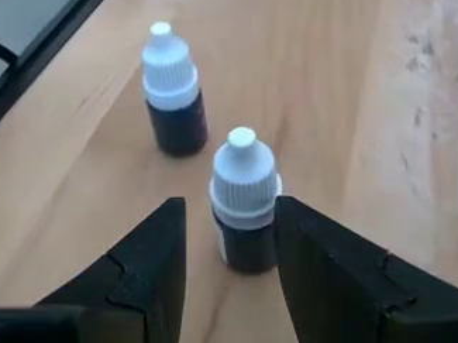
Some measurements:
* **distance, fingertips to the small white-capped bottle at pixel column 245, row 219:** 0.2 in
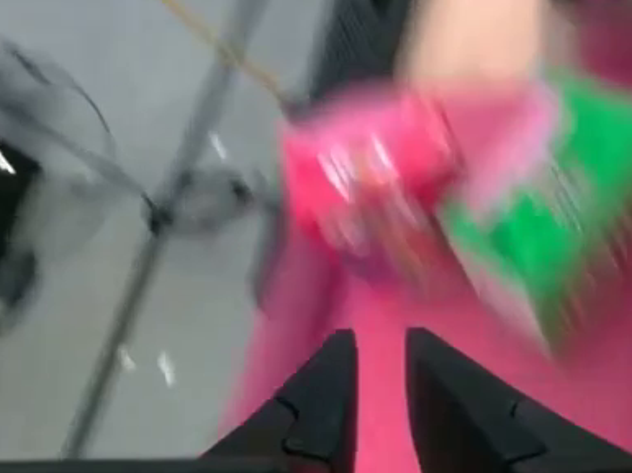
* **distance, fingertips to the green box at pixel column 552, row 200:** 4.4 in
